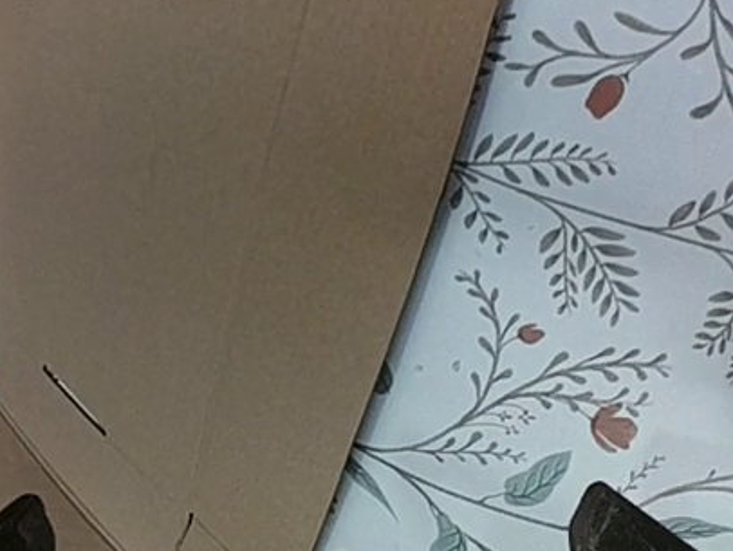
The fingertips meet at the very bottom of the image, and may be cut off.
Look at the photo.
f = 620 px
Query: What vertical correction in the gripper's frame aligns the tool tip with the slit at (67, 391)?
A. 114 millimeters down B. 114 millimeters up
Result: A.
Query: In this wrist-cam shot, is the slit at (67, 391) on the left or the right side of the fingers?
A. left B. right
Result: A.
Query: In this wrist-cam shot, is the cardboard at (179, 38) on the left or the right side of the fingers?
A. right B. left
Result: B.
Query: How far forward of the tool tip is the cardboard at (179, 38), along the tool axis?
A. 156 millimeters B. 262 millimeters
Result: A.
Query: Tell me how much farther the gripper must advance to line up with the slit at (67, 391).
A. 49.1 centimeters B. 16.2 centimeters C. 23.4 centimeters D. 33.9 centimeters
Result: B.
